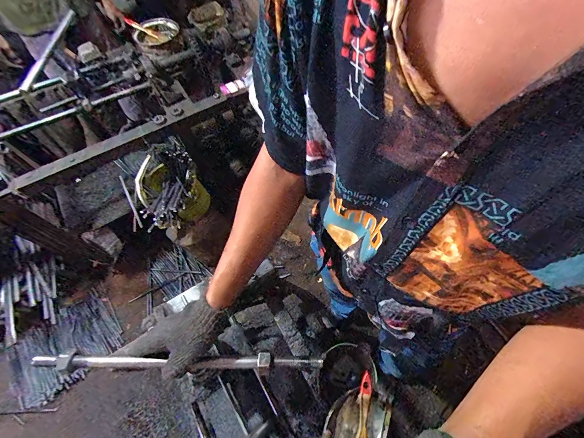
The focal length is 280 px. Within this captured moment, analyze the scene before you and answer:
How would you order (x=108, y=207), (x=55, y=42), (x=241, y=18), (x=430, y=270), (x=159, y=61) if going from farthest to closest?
(x=241, y=18) → (x=108, y=207) → (x=159, y=61) → (x=55, y=42) → (x=430, y=270)

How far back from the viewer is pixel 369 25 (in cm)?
16.9

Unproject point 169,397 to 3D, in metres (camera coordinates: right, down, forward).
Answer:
(-0.509, 0.742, 1.187)

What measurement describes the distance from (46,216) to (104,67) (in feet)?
2.085

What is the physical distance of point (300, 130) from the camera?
30.6 cm

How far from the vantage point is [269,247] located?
1.368 feet

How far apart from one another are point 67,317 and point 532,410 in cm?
170.2

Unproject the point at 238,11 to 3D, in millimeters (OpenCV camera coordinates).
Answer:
(-429, -1682, 2307)

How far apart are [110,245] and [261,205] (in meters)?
1.250

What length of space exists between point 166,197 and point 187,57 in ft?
1.863

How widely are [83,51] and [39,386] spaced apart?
140.5cm

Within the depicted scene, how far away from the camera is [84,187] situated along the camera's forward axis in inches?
50.78

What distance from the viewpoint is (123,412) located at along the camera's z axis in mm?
1186

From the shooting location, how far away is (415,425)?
1.506 ft

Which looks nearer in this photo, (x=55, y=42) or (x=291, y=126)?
(x=291, y=126)

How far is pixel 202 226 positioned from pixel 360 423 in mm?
997

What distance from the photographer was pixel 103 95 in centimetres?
98.9

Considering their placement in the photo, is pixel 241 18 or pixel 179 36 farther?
pixel 241 18

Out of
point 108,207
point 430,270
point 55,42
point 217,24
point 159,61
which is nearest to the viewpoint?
point 430,270

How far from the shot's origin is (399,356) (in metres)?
0.540

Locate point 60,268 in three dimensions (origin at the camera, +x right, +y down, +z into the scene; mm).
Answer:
(-1020, 218, 1273)

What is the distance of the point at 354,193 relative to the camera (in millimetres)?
284

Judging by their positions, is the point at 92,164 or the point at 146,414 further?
the point at 146,414
